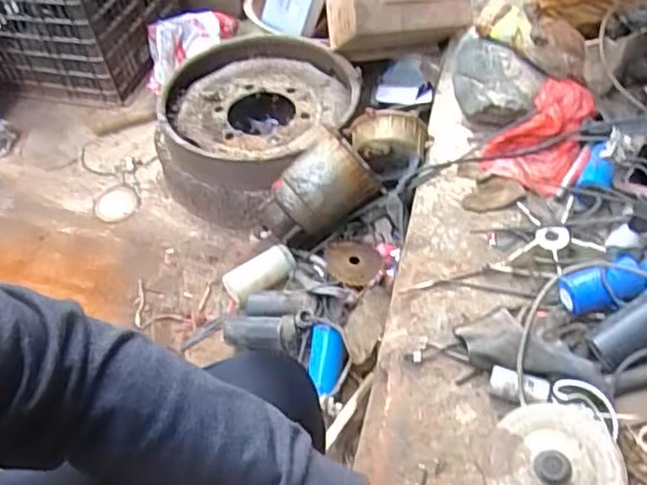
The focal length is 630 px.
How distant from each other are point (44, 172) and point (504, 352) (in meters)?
1.131

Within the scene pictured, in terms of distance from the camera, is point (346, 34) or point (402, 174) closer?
point (402, 174)

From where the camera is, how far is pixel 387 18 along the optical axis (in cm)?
124.1

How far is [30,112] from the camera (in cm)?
160.3

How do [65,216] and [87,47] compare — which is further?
[87,47]

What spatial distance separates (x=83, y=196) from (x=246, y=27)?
0.653 meters

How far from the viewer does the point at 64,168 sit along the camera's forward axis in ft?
4.690

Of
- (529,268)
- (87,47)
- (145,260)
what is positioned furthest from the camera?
(87,47)

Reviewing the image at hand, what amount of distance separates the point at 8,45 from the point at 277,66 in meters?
0.696

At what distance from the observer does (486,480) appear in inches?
27.90

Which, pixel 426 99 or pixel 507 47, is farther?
pixel 426 99

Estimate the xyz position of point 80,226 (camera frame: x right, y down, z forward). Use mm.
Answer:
(-502, -32, 1296)

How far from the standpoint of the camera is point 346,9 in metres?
1.268

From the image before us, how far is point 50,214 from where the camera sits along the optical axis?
1330mm

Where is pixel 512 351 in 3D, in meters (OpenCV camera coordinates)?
(0.231, 0.134, 0.769)

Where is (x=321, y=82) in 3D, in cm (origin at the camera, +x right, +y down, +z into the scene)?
(-0.5, -35.0, 137.5)

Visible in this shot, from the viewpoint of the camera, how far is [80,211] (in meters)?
1.325

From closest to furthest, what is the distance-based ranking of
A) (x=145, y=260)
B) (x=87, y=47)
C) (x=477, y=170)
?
(x=477, y=170), (x=145, y=260), (x=87, y=47)

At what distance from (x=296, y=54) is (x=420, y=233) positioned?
61.1 cm

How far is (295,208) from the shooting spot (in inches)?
42.12

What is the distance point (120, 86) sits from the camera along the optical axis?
158.7 cm

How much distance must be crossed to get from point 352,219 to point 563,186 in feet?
1.210

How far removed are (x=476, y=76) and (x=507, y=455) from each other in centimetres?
66.8
